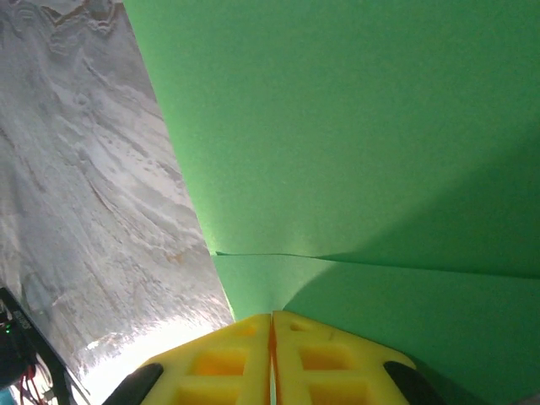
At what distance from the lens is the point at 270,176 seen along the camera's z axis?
0.079 meters

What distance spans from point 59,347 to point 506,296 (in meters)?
0.349

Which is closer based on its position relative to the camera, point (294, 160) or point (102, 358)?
point (294, 160)

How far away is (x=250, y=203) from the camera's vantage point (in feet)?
0.283

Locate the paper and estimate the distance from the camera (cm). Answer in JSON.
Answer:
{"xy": [337, 126], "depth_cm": 6.4}

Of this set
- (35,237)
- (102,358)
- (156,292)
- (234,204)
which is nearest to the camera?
(234,204)

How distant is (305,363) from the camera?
2.82 inches

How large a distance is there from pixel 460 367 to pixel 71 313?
260 mm

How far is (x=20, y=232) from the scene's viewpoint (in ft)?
0.943

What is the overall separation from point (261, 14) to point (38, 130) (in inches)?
7.26

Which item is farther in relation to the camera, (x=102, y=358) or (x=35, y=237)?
(x=35, y=237)

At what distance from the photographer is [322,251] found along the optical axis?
7.5 centimetres

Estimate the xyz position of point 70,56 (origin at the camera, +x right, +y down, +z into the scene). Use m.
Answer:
(-0.088, -0.064, 0.143)

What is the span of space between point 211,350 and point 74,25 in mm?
140

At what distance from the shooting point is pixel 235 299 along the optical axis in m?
0.104

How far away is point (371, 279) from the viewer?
69 millimetres

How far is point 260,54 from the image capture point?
2.77 inches

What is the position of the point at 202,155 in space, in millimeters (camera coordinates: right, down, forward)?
(-20, -13, 94)
